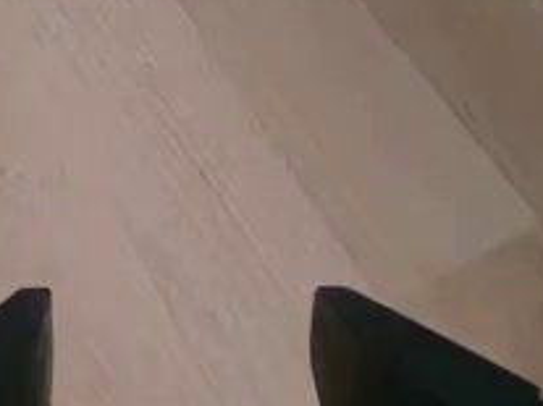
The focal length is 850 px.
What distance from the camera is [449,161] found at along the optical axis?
0.236 m

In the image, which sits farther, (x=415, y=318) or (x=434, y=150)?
(x=434, y=150)

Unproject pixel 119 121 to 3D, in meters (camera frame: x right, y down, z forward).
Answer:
(-0.042, -0.023, 0.232)

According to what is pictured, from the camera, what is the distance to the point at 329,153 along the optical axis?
23.3 centimetres

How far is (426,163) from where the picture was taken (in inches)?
9.23

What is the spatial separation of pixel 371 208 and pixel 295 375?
0.161 feet

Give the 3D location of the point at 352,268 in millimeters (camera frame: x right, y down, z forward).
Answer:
(19, 16, 219)

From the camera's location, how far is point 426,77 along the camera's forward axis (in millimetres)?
247

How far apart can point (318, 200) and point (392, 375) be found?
141 millimetres

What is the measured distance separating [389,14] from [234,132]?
61 mm

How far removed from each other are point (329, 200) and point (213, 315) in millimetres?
44

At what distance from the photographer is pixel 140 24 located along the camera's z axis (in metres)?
0.248

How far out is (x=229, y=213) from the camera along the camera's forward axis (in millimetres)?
222

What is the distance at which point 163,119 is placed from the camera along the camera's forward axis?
9.22 inches

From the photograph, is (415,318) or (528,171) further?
(528,171)

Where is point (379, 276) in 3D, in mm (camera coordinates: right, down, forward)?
(25, 18, 219)

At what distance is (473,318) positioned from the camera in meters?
0.216

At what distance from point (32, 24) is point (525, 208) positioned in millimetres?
145

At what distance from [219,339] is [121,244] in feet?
0.113

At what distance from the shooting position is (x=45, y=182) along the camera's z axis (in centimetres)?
22.2
